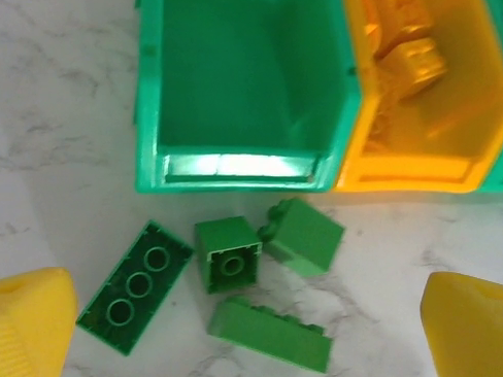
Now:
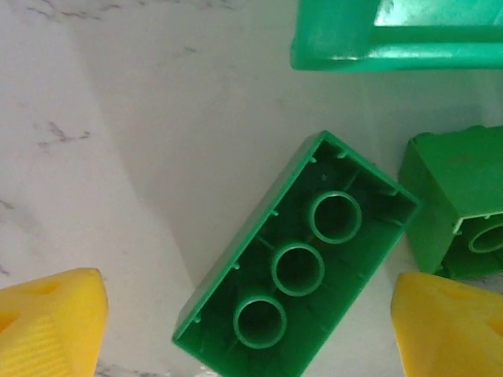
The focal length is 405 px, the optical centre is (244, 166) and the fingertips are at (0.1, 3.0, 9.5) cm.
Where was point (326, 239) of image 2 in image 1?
[152, 269]
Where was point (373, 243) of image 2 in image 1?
[175, 270]
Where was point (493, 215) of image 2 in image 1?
[224, 251]
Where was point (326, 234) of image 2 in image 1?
[152, 266]
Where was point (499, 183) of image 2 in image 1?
[226, 237]
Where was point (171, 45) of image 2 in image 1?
[77, 183]
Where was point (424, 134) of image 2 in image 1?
[203, 222]
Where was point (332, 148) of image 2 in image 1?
[155, 227]
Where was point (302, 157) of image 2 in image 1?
[140, 231]
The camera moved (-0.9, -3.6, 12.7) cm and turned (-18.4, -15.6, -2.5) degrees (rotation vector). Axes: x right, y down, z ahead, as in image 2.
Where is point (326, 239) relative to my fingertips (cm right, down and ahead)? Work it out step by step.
Match in image 1: (152, 269)
Lens distortion: small
With the camera's turn undone = (152, 269) rotated by (18.4, 15.6, 2.5) degrees = (264, 134)
Parallax in y = 134 - 239 = -105 px
Pixels from centre = 134 - 166 = -32 px
Depth = (focal length × move down - pixels from centre × move ahead) / parallax = (405 × (-3.6) - (-32) × 12.7) / (-105) = (-1458 - (-406.4)) / (-105) = -1051.6 / (-105) = 10.0 cm
Right of the camera = (x - centre x) × depth / focal length = (326 - 244) × 10.0 / 405 = 2.0 cm
Down from the camera = (y - centre y) × depth / focal length = (239 - 166) × 10.0 / 405 = 1.8 cm
From the fingertips = (right, down, depth) - fingertips = (2.0, 1.8, 10.0) - (0.1, 3.0, 9.5) = (1.9, -1.2, 0.5) cm
If I closed now, would that point be between the fingertips? maybe
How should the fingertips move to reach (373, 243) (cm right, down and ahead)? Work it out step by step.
Match in image 1: (175, 270)
Lens distortion: small
With the camera's turn undone = (175, 270) rotated by (18.4, 15.6, 2.5) degrees = (286, 136)
Parallax in y = 136 - 243 = -107 px
Pixels from centre = 136 - 166 = -30 px
Depth = (focal length × move down - pixels from centre × move ahead) / parallax = (405 × (-3.6) - (-30) × 12.7) / (-107) = (-1458 - (-381)) / (-107) = -1077 / (-107) = 10.1 cm
Right of the camera = (x - centre x) × depth / focal length = (373 - 244) × 10.1 / 405 = 3.2 cm
Down from the camera = (y - centre y) × depth / focal length = (243 - 166) × 10.1 / 405 = 1.9 cm
From the fingertips = (right, down, depth) - fingertips = (3.2, 1.9, 10.1) - (0.1, 3.0, 9.5) = (3.1, -1.1, 0.6) cm
If I closed now, would that point be between the fingertips? maybe
